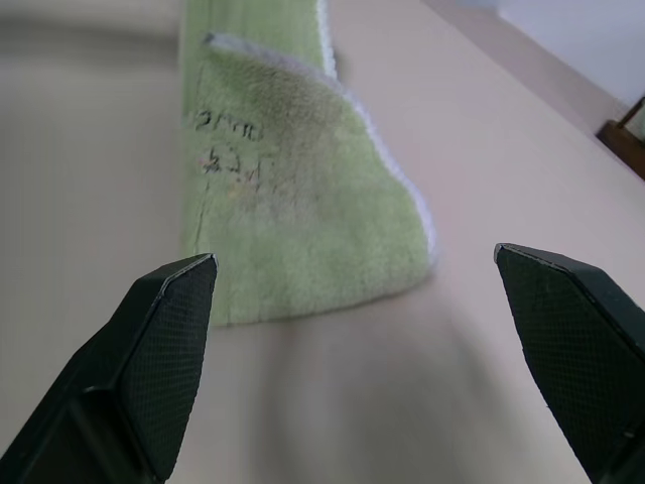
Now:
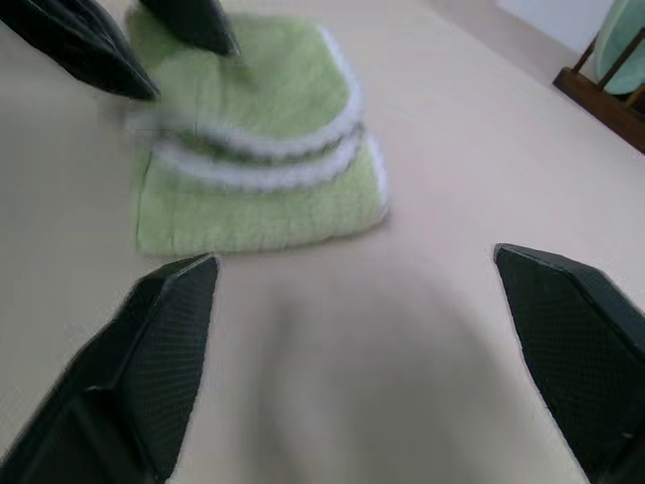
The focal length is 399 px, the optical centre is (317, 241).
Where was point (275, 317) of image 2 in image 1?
[317, 368]
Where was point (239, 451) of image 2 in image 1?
out of view
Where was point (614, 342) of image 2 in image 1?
on the gripper
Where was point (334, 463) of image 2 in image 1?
out of view
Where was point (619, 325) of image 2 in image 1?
on the gripper
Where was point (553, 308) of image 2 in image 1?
on the gripper
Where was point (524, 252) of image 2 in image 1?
on the gripper
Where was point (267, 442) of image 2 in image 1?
out of view
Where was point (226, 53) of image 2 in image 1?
moved
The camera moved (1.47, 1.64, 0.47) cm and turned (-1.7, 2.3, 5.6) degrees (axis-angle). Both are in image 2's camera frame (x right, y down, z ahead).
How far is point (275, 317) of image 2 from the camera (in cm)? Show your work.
Match in image 1: (317, 368)
Lens distortion: small
With the camera's turn undone = (317, 368) rotated by (1.7, -2.3, -5.6) degrees = (313, 355)
Shift in x = 313 - 275 = 38 px
Pixels from centre = 313 - 317 = -4 px
Depth = (focal length * move right - pixels from centre * move ahead) / shift = (399 * 1.47 - (-4) * 0.47) / 38 = (586.53 - (-1.88)) / 38 = 588.41 / 38 = 15.5 cm
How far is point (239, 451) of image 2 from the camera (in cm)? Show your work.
Match in image 1: out of view, so can't triangulate
Depth ≈ 12.1 cm
